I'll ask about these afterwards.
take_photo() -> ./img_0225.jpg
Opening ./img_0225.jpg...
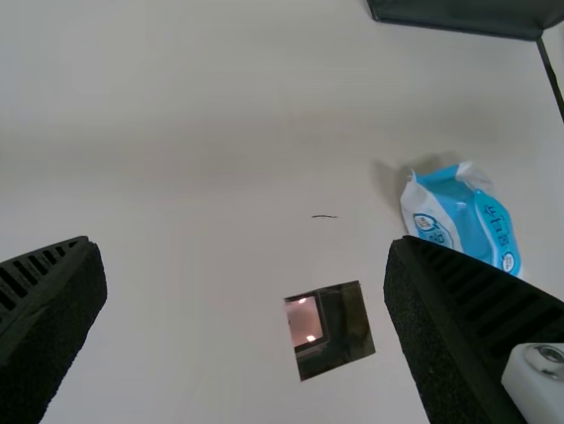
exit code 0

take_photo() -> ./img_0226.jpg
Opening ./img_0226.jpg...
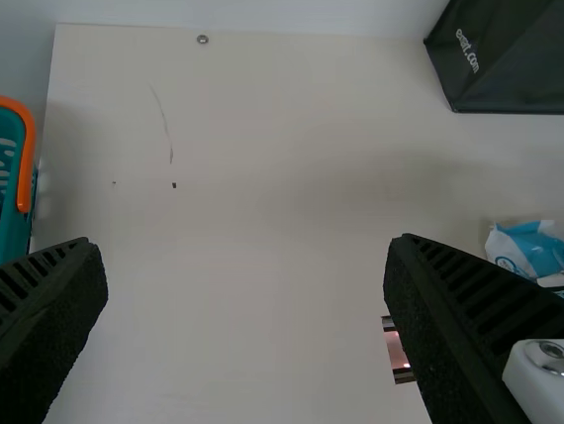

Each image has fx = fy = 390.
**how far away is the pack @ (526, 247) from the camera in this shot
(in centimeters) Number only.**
36.8

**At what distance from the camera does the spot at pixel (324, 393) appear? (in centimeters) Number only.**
33.1

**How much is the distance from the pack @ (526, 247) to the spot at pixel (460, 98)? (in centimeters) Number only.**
20.6

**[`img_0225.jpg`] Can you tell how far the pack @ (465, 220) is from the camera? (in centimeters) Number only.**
30.2

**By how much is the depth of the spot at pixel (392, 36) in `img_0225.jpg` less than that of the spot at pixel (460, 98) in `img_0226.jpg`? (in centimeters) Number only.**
8.0

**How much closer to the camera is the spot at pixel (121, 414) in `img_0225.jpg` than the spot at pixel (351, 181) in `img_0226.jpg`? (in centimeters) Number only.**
20.4

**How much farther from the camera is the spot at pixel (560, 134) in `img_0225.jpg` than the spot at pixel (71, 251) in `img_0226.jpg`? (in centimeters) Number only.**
39.2

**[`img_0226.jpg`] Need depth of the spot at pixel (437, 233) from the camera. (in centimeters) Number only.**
42.0

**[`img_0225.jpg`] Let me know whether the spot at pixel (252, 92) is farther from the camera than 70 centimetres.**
No.

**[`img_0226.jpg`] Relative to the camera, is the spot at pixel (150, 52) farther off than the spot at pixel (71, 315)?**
Yes.

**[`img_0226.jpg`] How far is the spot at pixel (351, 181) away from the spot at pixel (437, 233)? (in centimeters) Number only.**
10.7

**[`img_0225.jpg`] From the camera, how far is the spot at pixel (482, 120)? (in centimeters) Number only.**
43.0

